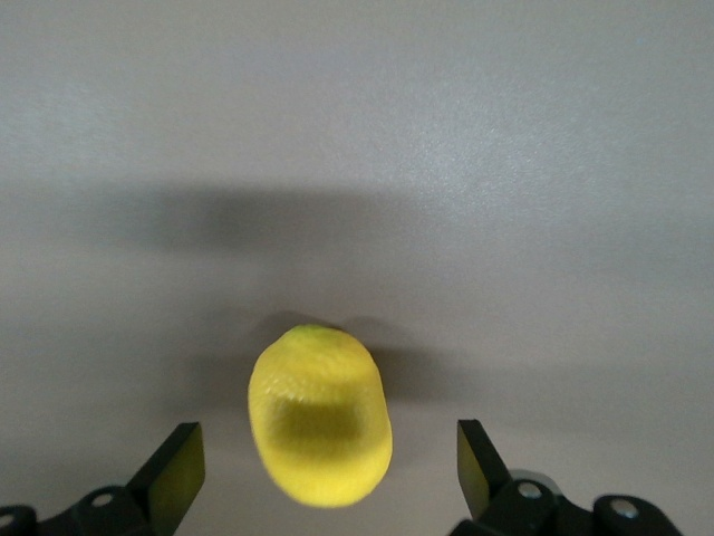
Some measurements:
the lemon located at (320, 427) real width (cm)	6
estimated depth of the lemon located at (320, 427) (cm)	18
